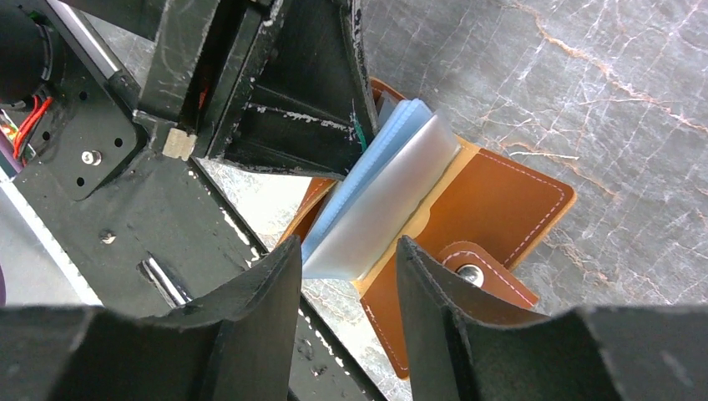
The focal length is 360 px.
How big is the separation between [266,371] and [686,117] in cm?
22.8

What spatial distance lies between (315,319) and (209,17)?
0.184m

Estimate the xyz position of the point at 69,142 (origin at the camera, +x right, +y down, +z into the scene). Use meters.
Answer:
(-0.190, -0.040, 0.240)

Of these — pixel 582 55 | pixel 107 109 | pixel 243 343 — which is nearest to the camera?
pixel 243 343

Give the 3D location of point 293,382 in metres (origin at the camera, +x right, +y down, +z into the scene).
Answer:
(-0.038, 0.116, 0.231)

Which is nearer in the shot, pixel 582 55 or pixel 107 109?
pixel 582 55

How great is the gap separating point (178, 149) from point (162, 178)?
15.9 cm

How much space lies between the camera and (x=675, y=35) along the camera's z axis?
18.0 centimetres

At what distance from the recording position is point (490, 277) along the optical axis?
0.439 feet

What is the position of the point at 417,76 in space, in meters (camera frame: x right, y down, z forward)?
(0.037, -0.071, 0.204)

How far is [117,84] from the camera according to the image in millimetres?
238

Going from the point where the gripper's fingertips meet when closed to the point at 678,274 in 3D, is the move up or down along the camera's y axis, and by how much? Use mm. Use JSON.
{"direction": "down", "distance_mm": 21}

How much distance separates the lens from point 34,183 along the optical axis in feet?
0.830

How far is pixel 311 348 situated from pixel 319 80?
170mm

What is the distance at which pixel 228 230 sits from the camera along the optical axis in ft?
0.761

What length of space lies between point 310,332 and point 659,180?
212 mm

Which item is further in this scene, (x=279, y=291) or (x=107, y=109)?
(x=107, y=109)

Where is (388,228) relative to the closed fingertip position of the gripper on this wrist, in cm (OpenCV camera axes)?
(2.0, -0.3, 3.7)

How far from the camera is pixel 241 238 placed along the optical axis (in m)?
0.231

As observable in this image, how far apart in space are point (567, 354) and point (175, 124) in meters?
0.097

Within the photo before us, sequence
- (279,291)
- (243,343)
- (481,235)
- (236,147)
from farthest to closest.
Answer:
(481,235) → (236,147) → (279,291) → (243,343)

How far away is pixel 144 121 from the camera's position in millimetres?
93

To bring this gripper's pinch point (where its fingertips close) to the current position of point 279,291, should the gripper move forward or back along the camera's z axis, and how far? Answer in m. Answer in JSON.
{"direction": "back", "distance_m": 0.055}

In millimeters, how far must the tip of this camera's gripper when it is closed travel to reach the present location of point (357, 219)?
16

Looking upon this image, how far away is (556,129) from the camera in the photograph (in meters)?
0.193

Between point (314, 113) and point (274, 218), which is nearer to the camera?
point (314, 113)

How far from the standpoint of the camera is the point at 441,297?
0.273ft
